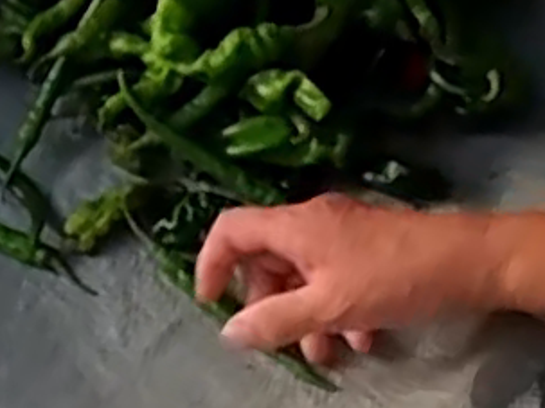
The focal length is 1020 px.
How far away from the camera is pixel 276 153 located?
55.6 cm

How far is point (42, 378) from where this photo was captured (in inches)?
19.92

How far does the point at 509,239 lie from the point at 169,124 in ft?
0.654

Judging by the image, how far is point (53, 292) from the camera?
54.1cm

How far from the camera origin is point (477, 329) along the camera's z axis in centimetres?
49.4

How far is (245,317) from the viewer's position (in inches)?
18.70

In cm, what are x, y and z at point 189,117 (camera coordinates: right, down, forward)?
(-4.6, -4.7, 55.9)

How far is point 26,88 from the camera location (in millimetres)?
622

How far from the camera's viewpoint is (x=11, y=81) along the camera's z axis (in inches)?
24.35

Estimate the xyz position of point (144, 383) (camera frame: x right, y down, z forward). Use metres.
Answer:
(-0.065, 0.091, 0.511)

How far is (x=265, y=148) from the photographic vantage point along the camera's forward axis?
555 mm

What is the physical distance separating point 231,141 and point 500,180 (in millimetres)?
150

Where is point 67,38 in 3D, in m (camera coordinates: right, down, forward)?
(-0.114, -0.092, 0.567)

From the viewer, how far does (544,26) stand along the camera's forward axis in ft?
2.014
